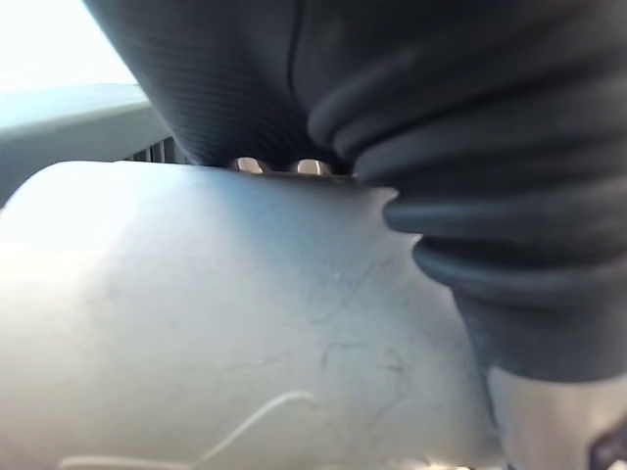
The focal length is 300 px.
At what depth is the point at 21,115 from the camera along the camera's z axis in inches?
5.41

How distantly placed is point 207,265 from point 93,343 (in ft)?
0.108

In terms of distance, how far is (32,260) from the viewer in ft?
0.268

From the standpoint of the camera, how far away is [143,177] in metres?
0.089

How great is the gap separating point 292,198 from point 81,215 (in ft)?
0.201

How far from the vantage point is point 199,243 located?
0.084 metres

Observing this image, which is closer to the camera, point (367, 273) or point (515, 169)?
point (515, 169)

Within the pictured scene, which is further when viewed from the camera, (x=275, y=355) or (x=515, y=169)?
(x=275, y=355)

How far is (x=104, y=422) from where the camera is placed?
0.071m

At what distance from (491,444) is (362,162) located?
0.276ft

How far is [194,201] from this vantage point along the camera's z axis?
0.088m

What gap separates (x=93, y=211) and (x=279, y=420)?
3.09 inches

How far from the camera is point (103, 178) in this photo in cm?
9.0

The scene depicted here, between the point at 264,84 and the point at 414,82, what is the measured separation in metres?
0.039

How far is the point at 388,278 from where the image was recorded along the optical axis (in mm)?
81

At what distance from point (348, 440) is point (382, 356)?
0.84 inches

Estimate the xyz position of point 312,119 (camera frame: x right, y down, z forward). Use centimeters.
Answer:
(-0.2, -3.2, 7.7)

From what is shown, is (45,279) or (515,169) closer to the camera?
(515,169)

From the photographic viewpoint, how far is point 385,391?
7.6 centimetres

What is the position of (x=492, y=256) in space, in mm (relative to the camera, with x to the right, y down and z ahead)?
(34, 2, 59)

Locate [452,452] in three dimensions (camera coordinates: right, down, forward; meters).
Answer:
(0.034, 0.055, 0.077)
